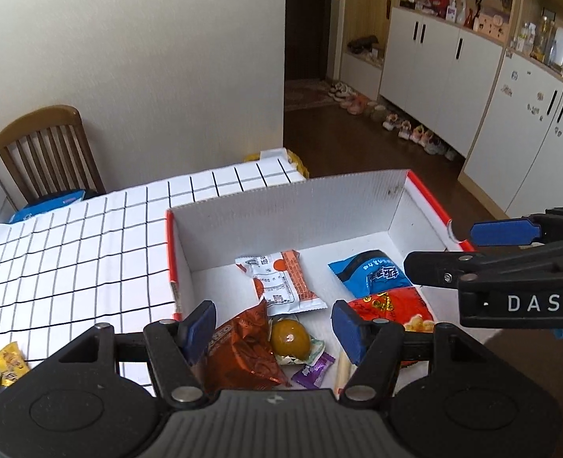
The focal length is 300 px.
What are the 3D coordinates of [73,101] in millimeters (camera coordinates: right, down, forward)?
(-734, -461, 788)

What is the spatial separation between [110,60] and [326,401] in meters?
1.10

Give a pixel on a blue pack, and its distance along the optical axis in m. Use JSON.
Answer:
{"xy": [373, 275], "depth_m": 0.301}

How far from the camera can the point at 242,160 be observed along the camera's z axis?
50.70 inches

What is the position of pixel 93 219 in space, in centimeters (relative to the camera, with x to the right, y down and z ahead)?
(-29.9, -1.7, 40.3)

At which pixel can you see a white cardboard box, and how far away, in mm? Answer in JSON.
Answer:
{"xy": [290, 213], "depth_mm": 322}

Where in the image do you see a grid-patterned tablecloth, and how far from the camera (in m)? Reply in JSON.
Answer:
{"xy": [60, 257], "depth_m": 0.349}

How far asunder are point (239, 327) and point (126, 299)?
168 millimetres

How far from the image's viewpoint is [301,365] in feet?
0.87

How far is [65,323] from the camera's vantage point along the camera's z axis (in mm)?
283

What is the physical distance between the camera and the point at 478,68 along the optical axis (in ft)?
4.07

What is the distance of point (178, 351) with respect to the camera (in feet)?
0.25

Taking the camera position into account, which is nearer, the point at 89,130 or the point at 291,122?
the point at 89,130

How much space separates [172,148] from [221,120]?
0.23m

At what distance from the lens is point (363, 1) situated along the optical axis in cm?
206.7

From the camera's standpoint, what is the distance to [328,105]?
240.1 centimetres

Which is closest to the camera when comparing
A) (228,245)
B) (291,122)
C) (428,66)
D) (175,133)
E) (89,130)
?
(228,245)

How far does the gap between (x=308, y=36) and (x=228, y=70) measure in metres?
1.93

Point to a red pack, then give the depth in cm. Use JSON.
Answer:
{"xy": [390, 308], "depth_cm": 25.0}

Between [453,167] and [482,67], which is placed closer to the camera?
[482,67]

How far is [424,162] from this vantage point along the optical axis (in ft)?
6.09

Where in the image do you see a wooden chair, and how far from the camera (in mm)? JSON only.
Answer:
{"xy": [48, 150], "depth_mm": 835}

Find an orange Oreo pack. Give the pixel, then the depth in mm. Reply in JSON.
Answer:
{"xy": [238, 348], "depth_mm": 220}
